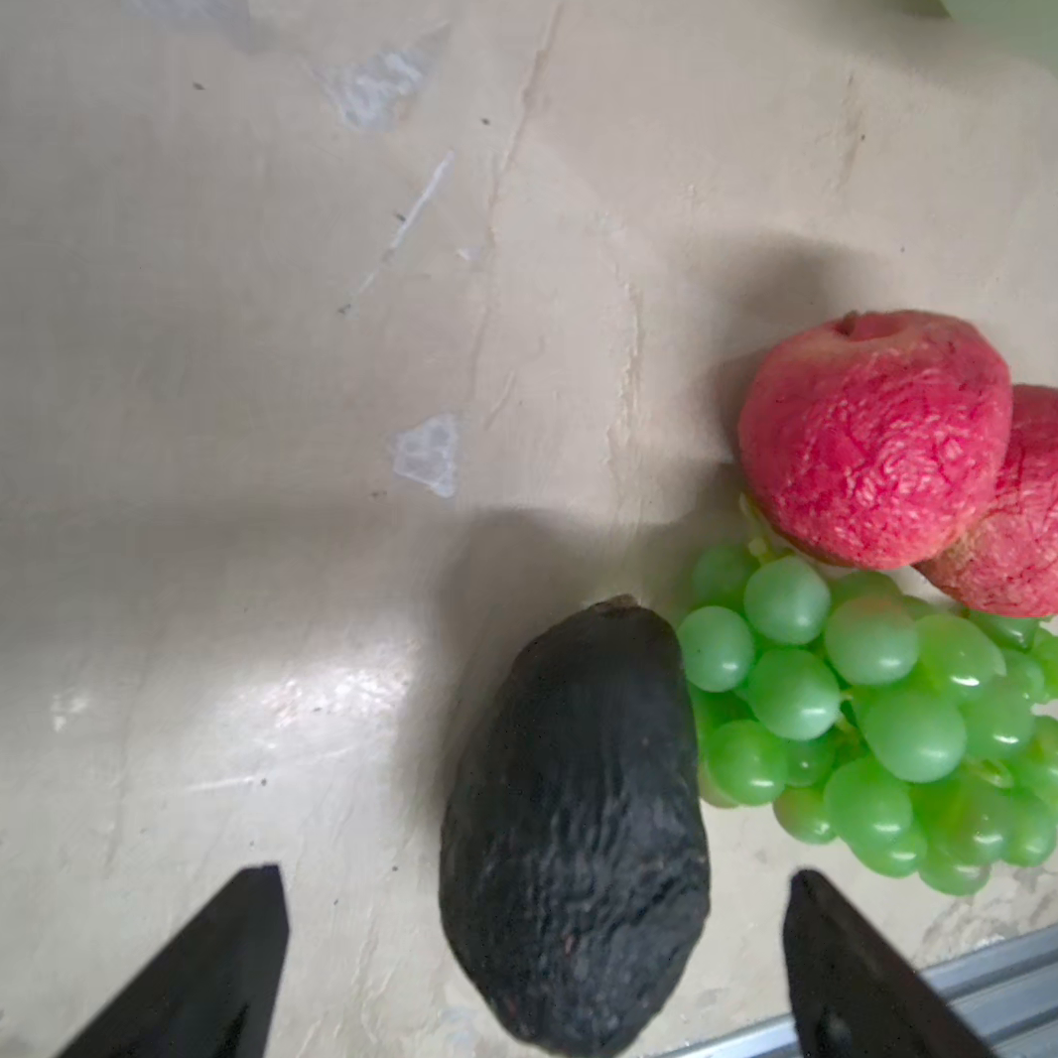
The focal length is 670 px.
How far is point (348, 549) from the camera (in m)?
0.149
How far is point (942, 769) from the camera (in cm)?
13.4
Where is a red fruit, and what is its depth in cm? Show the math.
Location: (873, 423)
Edge pixels: (852, 565), (891, 313)
Size in pixels = √((891 - 852)² + (565 - 313)²) = 255 px
Real size ≈ 5.6 cm
Distance from the camera = focal length · real size / size in pixels = 670 · 5.6 / 255 = 14.7 cm
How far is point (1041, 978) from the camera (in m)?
0.287
